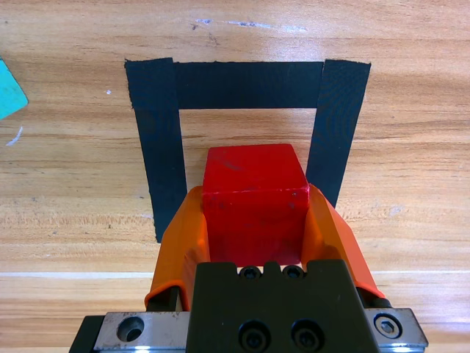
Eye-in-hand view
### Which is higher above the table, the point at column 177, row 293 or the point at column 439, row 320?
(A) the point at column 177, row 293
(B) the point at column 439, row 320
(A)

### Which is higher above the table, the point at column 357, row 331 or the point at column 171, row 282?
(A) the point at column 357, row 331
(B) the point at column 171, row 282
(A)

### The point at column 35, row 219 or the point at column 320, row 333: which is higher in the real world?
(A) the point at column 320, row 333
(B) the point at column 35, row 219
(A)

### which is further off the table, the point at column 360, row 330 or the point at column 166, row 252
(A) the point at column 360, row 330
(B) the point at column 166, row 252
(A)

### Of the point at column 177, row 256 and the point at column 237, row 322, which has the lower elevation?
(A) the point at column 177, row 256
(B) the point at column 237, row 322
(A)

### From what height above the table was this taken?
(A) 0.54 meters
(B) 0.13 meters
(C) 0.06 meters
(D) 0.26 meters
(B)

